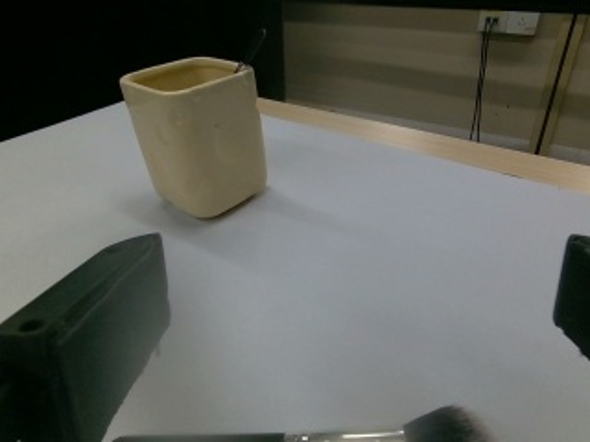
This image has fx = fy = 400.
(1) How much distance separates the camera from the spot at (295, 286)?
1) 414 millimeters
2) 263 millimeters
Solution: 2
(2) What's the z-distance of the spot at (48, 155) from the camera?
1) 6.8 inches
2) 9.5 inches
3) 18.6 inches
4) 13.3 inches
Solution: 3
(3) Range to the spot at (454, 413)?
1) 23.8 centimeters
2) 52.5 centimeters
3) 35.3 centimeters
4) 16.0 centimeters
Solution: 4
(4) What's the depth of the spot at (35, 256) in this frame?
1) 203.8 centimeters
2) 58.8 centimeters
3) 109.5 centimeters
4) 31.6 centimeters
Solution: 4
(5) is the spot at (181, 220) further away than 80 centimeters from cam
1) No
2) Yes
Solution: 1
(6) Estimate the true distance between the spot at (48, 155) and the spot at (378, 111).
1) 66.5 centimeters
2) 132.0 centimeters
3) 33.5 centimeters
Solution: 2
